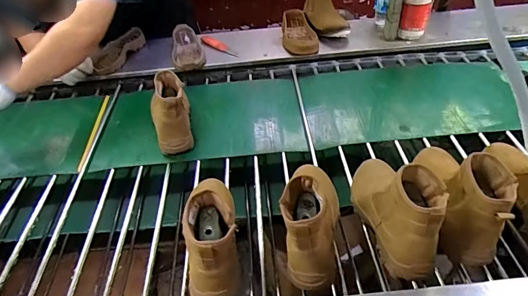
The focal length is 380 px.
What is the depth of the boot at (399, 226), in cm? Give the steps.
Edges: (405, 164), (405, 279)
Actual span ≈ 21.2 cm
Span in pixels = 279 - 164 = 115 px
Depth = focal length * actual span / span in pixels = 380 * 21.2 / 115 = 70.1 cm
